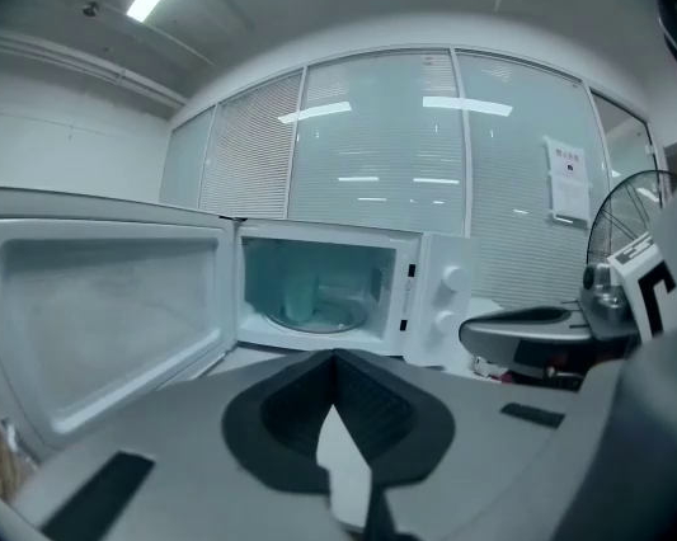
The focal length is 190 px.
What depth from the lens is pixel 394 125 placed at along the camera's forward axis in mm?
926

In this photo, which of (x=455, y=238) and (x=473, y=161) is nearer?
(x=455, y=238)

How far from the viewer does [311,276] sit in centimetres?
37.3

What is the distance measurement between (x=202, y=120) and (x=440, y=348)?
8.952ft

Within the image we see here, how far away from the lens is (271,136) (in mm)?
1201

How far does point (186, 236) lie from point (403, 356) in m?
0.404

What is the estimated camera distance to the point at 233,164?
4.416 feet

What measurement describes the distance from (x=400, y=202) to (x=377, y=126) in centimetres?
50.0

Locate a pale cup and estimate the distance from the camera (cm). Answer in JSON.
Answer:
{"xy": [300, 293], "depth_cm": 37.2}

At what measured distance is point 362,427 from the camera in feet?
0.265

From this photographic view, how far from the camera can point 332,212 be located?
3.637ft

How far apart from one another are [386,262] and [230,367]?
353 mm

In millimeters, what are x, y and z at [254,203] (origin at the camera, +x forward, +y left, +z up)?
(1297, 623, 494)

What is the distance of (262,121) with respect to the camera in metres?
1.216

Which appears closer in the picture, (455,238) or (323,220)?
(455,238)

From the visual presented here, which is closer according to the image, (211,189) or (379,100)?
(379,100)

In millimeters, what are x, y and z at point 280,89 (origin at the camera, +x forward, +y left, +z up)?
(1138, 465, 1472)

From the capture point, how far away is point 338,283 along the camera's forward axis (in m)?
0.588
